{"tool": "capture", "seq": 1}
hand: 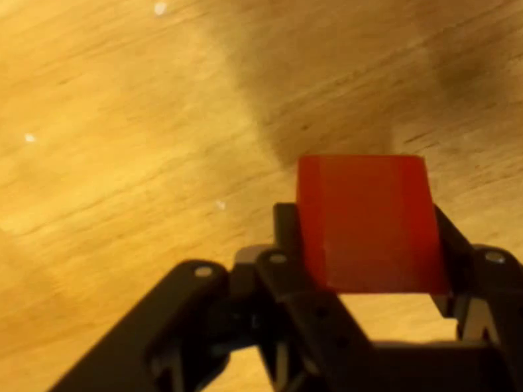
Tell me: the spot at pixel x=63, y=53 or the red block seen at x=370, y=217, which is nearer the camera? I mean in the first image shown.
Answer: The red block seen at x=370, y=217 is closer.
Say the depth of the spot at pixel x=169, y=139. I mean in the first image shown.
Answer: I'd estimate 21.4 centimeters.
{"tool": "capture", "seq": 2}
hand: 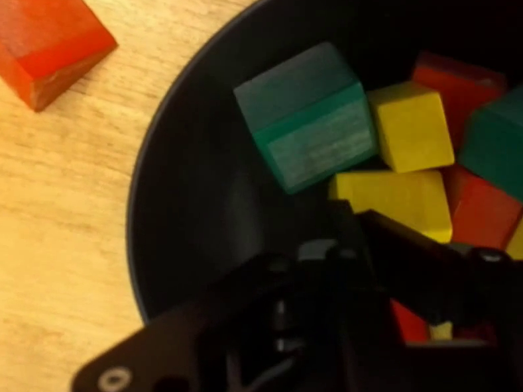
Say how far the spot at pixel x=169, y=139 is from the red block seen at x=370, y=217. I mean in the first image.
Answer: 10.4 centimeters or so.
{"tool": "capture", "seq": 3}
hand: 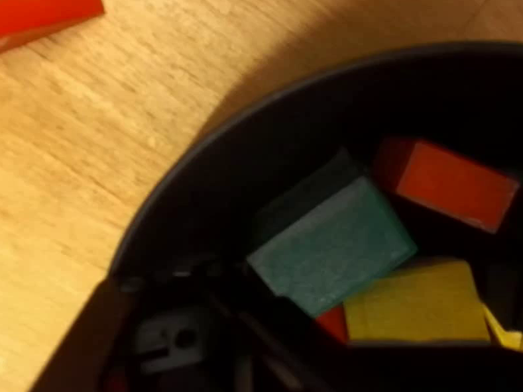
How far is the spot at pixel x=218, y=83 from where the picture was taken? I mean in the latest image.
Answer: Roughly 16.0 centimeters from the viewpoint.
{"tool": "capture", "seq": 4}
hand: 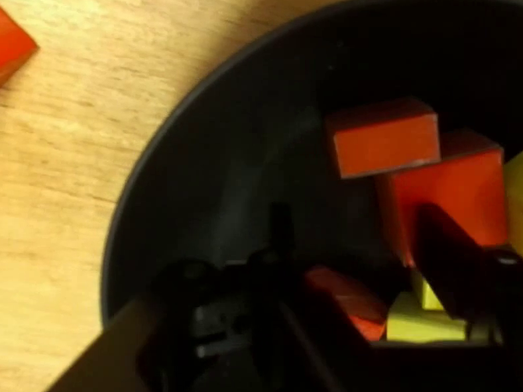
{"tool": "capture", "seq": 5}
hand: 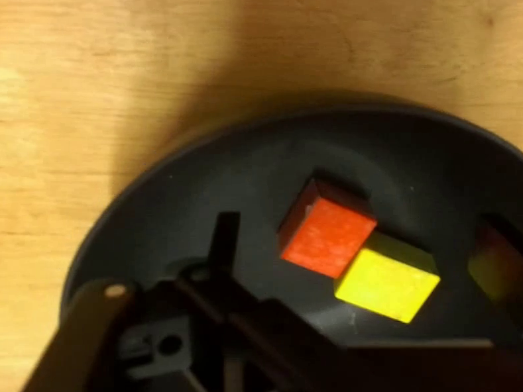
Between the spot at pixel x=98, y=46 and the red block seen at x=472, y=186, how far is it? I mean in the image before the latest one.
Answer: I get 13.5 centimeters.
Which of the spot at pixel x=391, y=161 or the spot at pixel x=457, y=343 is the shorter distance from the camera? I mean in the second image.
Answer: The closer one is the spot at pixel x=457, y=343.
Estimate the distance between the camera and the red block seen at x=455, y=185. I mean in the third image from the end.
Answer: It's roughly 13.3 centimeters from the lens.
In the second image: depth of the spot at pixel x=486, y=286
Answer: It's roughly 10.5 centimeters from the lens.
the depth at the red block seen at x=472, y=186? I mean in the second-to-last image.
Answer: Maybe 15.5 centimeters.
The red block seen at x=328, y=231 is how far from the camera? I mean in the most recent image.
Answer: Roughly 18.9 centimeters from the viewpoint.
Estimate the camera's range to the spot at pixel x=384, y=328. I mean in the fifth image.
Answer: It's about 23.4 centimeters away.
